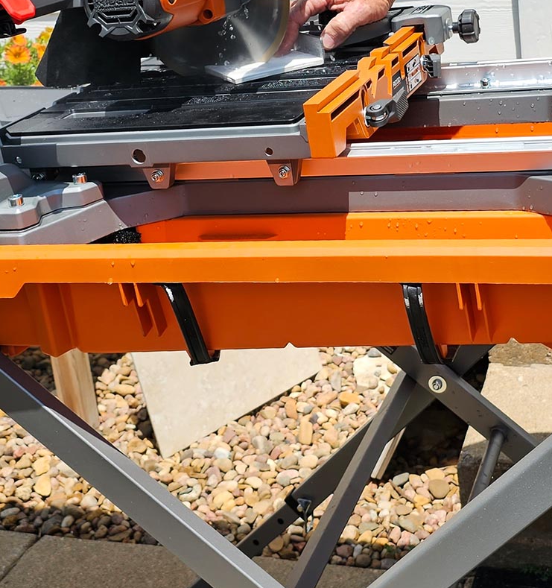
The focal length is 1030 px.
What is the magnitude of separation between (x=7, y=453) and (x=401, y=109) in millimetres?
2440

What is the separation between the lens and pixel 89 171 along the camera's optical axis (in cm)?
183

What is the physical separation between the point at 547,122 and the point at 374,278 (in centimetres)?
79

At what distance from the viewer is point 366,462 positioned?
97.2 inches

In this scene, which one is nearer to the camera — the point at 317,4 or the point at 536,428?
the point at 317,4

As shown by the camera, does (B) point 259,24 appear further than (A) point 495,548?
Yes

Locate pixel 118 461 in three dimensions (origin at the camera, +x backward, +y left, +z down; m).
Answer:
(-1.74, 0.26, 0.28)

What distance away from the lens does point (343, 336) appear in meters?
1.63

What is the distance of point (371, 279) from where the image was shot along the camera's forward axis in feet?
4.81

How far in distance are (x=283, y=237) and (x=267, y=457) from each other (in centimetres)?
189

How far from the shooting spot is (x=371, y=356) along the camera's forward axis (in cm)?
402

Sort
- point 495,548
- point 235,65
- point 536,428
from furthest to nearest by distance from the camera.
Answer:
point 536,428, point 235,65, point 495,548

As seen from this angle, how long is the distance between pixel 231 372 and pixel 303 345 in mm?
2060

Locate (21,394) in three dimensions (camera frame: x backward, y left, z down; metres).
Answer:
(-1.75, 0.43, 0.17)

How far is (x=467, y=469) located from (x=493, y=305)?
130 cm

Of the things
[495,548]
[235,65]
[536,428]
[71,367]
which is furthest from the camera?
[71,367]

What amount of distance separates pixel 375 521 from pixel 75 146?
1.83 meters

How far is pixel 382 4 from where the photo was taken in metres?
2.18

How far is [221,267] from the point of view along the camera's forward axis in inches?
59.8

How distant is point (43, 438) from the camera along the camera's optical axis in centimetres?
178

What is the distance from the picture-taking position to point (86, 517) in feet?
11.1

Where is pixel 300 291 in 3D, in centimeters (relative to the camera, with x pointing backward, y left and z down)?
(-161, -4, 0)

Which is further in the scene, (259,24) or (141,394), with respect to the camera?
(141,394)
